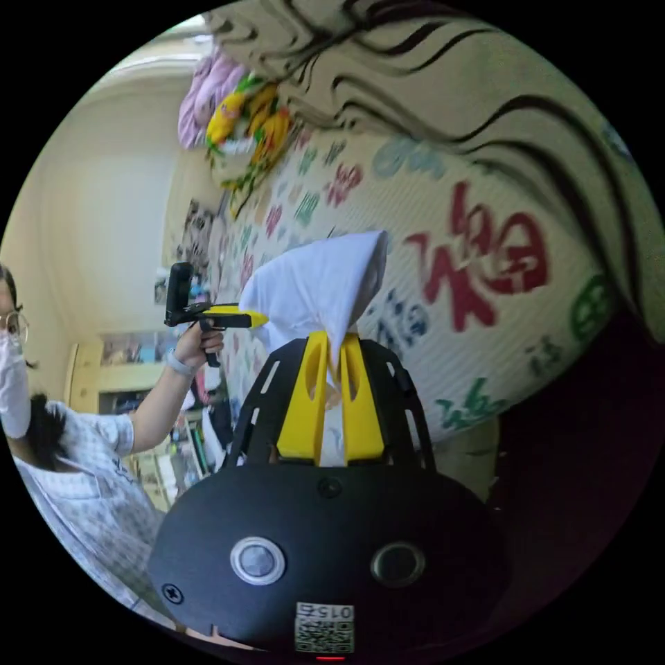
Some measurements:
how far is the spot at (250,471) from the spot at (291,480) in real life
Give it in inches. About 0.5 in.
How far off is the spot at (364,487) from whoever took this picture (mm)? About 44 mm.
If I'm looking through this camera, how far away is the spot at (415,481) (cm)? About 4.5 cm.
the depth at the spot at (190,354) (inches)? About 12.5 in.
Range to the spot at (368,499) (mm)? About 41 mm.
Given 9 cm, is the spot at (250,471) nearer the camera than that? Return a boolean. True
